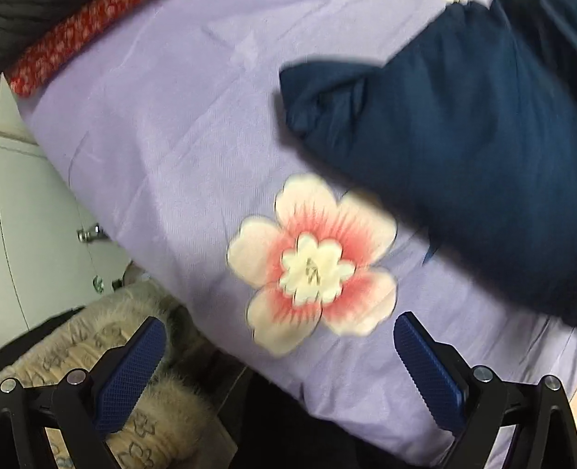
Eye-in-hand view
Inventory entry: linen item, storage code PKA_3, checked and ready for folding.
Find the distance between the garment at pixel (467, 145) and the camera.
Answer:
179 mm
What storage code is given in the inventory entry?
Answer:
PKA_3
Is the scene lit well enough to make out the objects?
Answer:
Yes, the light is good enough to see the fabrics and their colours clearly.
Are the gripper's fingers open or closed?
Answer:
The gripper is open, with a wide gap between its fingers.
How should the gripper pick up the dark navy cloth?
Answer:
Pinch a raised fold of it gently and lift slowly, so that the cloth underneath isn't caught too.
